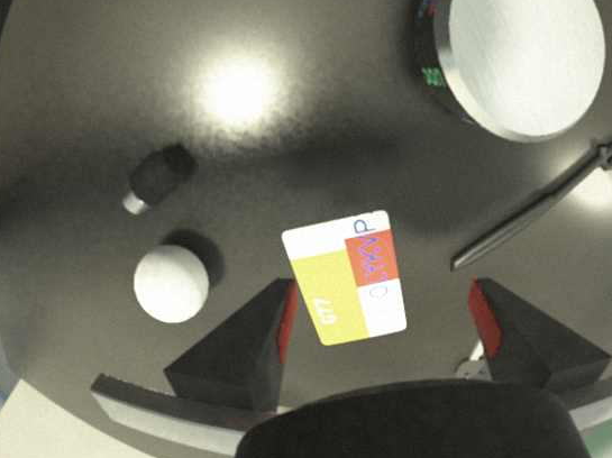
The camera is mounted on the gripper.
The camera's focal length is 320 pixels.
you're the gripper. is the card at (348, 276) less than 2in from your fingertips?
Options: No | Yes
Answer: No
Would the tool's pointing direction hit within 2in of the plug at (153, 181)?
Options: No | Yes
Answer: No
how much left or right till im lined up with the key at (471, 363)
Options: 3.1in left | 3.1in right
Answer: 3.1in right
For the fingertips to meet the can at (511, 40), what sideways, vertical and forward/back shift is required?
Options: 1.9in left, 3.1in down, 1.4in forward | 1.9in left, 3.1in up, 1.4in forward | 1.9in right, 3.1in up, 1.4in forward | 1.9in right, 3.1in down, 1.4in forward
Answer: 1.9in right, 3.1in up, 1.4in forward
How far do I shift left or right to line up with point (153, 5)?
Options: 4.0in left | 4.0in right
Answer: 4.0in left
